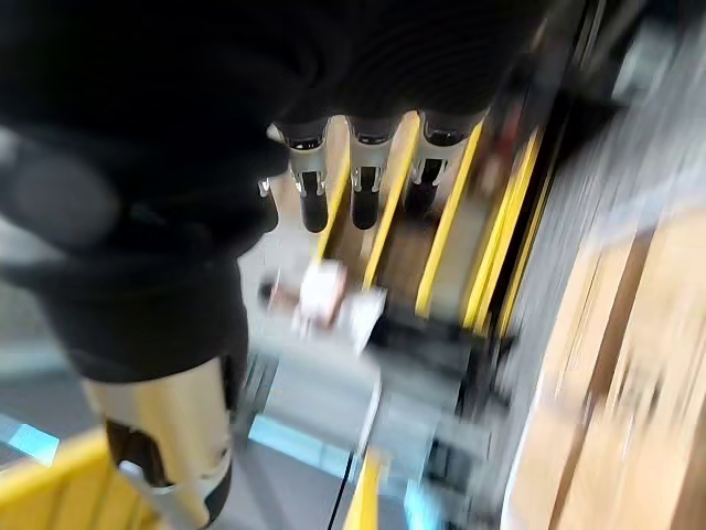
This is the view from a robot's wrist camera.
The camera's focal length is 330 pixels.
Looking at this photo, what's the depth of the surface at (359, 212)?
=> roughly 163 mm
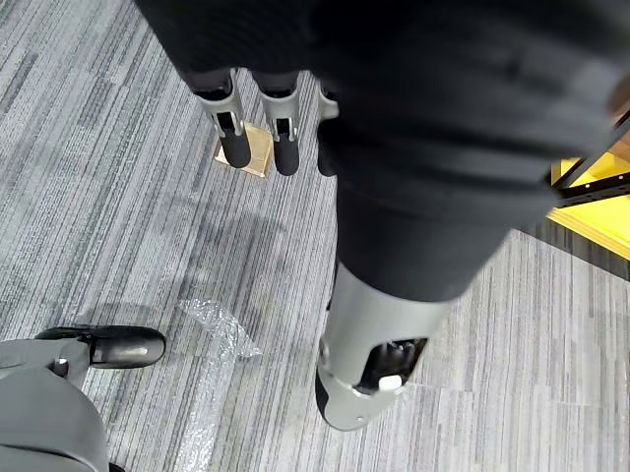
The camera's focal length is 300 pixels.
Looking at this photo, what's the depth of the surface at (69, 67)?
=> roughly 617 mm
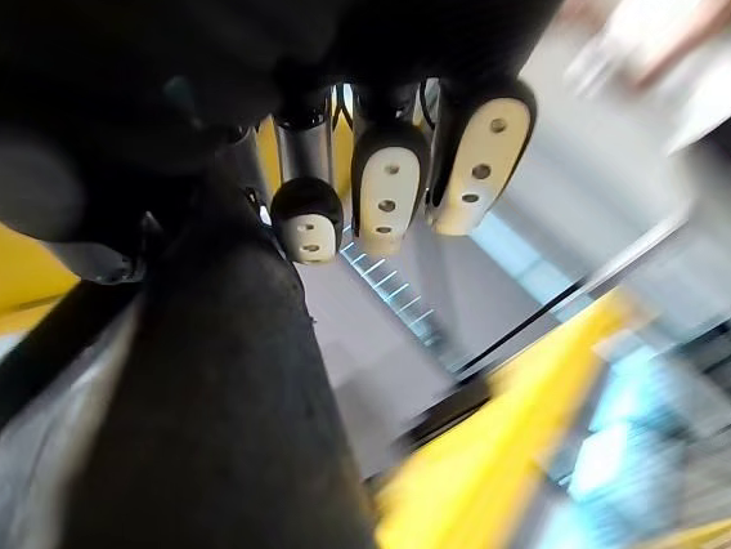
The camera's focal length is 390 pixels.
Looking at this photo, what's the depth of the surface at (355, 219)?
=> roughly 108 mm
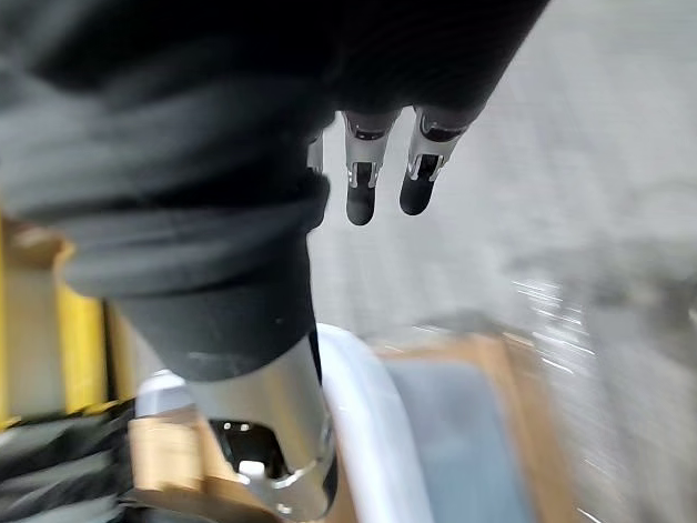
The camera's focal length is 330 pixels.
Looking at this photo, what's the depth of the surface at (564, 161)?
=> roughly 513 mm
